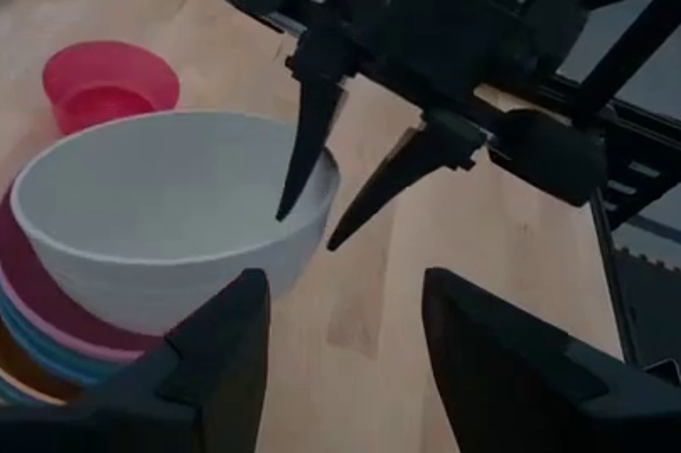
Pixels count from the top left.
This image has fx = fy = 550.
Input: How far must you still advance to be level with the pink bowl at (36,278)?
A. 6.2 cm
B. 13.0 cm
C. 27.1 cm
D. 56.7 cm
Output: B
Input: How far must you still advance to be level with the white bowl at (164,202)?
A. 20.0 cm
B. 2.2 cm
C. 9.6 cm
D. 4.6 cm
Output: A
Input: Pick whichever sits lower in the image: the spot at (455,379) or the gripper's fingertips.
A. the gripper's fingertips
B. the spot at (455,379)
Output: B
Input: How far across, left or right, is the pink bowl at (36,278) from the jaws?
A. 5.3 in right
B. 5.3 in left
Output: B
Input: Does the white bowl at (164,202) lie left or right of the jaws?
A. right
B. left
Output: B
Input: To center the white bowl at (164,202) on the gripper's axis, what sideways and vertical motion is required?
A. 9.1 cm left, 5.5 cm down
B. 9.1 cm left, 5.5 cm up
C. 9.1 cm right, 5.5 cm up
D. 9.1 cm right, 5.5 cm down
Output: A
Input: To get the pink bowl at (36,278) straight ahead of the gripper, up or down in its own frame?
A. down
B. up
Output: A
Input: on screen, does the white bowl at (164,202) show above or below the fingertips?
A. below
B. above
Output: B
